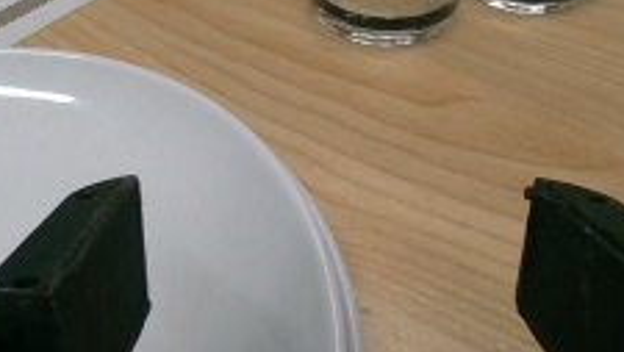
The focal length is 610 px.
Estimate the camera's range to the spot at 12,212. Give it in centimeters.
Answer:
The camera is 15.9 cm from the spot at 12,212.
How far is the spot at 495,339 from where the picture was taken? Give it in centimeters.
Answer:
Around 14.1 cm.
How far is the spot at 256,176 from me, looking through this camera? Give it in centimeters.
Answer:
The spot at 256,176 sits about 14.8 cm away.
the depth at the spot at 531,1? Give it in centimeters.
Answer:
The spot at 531,1 sits about 23.6 cm away.
Which is closest to the camera between the spot at 9,34 and the spot at 442,137?
Answer:
The spot at 442,137 is closest.
I'd like the distance from the camera to the spot at 289,306. Give it in centimeters.
Answer:
The depth is 12.6 cm.
If you measured straight from the spot at 442,137 to the spot at 9,34 with a ruler, what would you get? Give it in centimeters.
Answer:
Around 16.9 cm, point to point.
